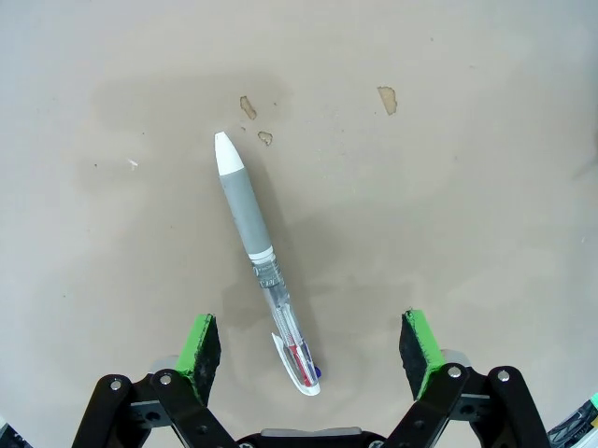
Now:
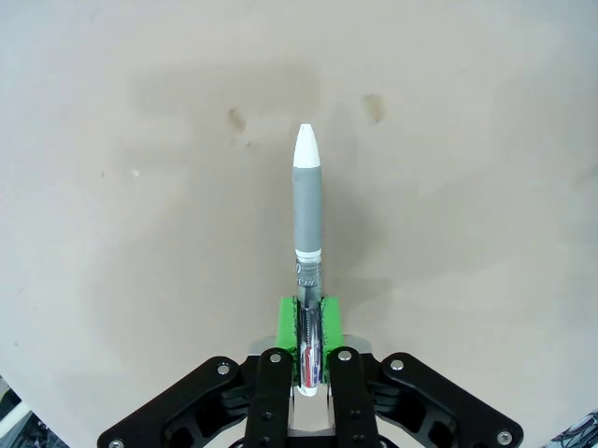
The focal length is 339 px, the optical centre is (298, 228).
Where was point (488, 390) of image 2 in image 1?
hidden
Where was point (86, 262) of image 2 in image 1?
[73, 265]
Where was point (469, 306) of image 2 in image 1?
[477, 300]
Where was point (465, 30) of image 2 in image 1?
[478, 26]
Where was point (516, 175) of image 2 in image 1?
[522, 168]
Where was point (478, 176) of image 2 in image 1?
[489, 170]
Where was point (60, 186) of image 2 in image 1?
[45, 178]
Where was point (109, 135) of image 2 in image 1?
[105, 121]
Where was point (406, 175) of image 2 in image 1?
[422, 167]
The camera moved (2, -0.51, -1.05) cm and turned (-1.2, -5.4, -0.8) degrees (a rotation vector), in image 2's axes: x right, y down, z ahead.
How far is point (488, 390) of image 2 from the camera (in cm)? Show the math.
Match in image 1: hidden, so can't triangulate
Depth by eye ≈ 20.1 cm
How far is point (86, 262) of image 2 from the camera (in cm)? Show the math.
Match in image 1: (73, 265)
Lens distortion: too large to triangulate
Depth by eye ≈ 16.2 cm
